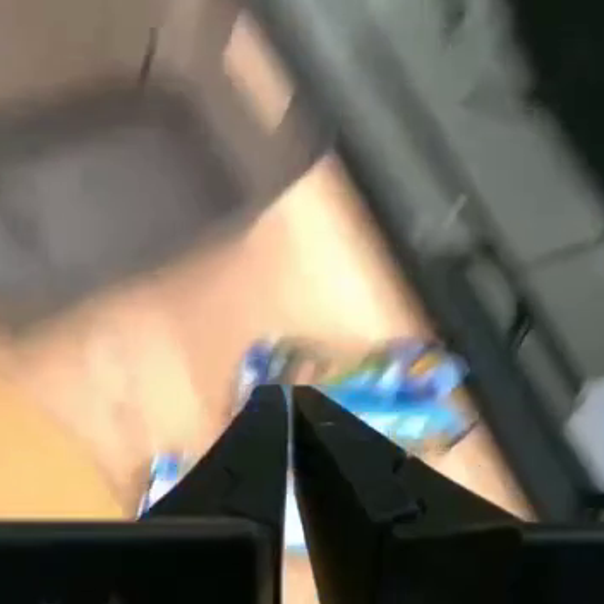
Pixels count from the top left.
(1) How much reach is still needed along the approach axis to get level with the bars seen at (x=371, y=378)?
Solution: Approx. 17.2cm.
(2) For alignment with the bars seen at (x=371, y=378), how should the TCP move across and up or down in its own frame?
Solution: 6.3cm right, then 8.3cm down.
